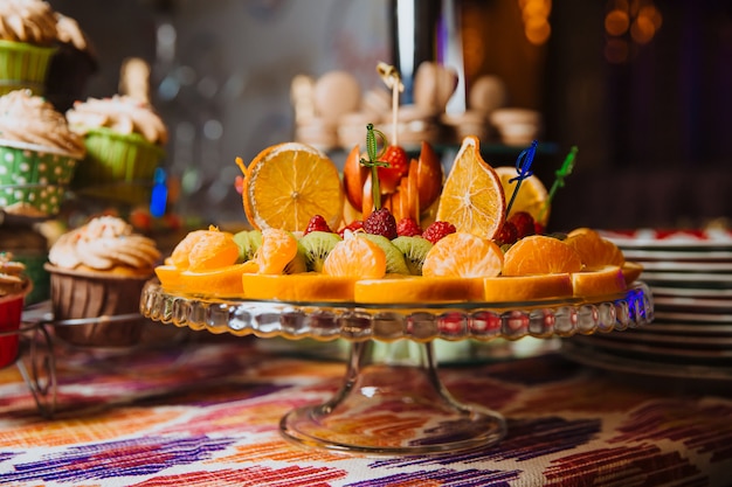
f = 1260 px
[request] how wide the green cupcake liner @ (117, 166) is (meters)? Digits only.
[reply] 0.058
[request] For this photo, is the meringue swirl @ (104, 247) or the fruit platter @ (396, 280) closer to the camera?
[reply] fruit platter
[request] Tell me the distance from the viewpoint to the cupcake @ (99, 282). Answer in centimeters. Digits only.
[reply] 84.2
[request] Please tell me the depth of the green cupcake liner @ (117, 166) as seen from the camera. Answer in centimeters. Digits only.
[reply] 89.9
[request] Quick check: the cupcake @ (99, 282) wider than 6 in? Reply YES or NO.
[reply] NO
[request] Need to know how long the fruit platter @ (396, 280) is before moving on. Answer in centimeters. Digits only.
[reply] 29.1
